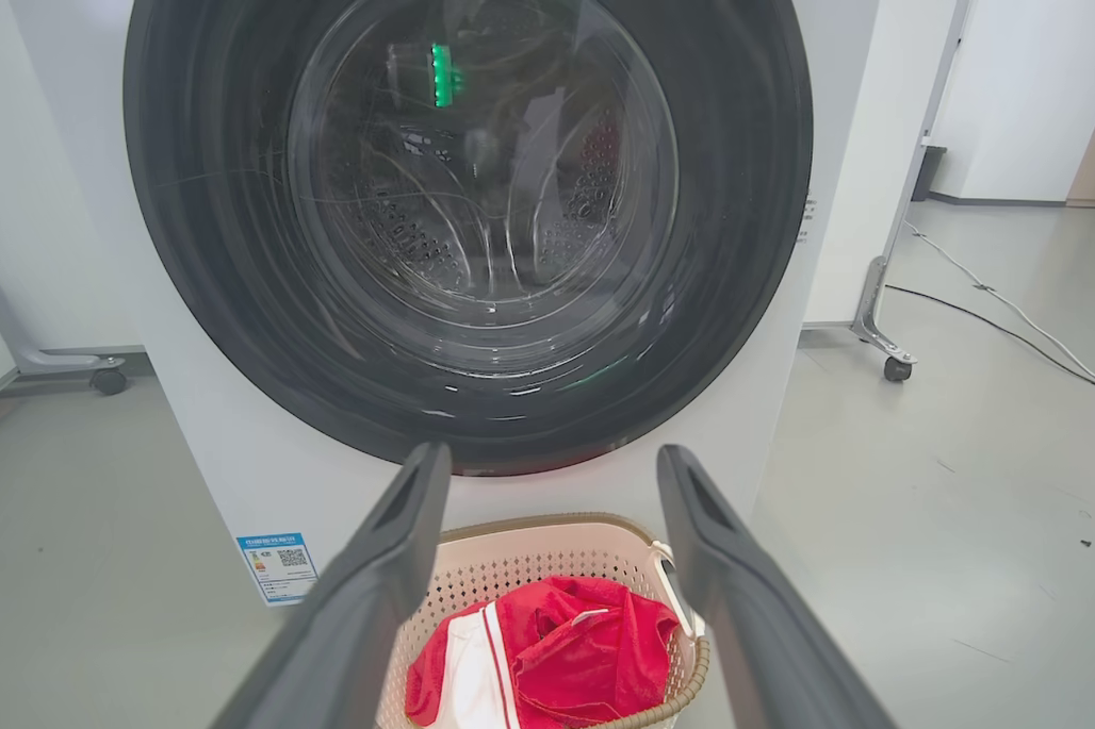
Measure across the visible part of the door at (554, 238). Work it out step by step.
Actual size ~ 45.6 cm
Endpoints: (152, 238), (794, 238)
Apparent size = 794 - 152 = 642 px
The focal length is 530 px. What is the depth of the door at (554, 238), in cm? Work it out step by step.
Distance from the camera = focal length * actual size / apparent size = 530 * 45.6 / 642 = 37.6 cm
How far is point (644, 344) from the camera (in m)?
0.442
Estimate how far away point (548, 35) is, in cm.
36.4
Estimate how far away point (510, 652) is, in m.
0.455
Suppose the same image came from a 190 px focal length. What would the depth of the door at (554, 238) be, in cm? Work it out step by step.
Distance from the camera = focal length * actual size / apparent size = 190 * 45.6 / 642 = 13.5 cm
